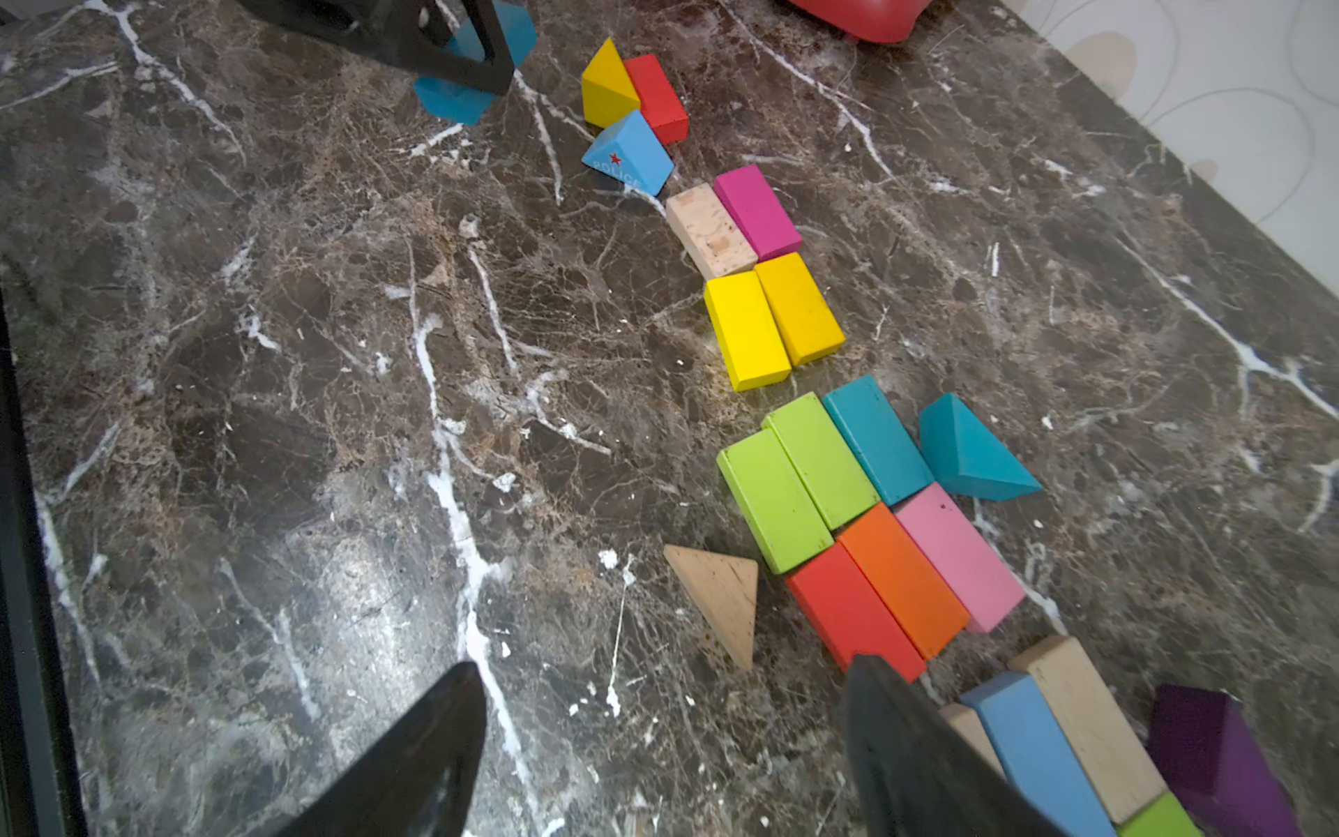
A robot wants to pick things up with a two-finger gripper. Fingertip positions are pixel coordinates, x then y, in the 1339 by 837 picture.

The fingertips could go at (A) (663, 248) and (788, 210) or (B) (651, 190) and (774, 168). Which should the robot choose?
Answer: A

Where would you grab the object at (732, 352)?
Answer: [[681, 295], [816, 257]]

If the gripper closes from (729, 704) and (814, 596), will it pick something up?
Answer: No

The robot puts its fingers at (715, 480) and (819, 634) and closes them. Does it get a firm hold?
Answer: No

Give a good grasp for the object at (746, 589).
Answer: [[677, 626], [762, 552]]

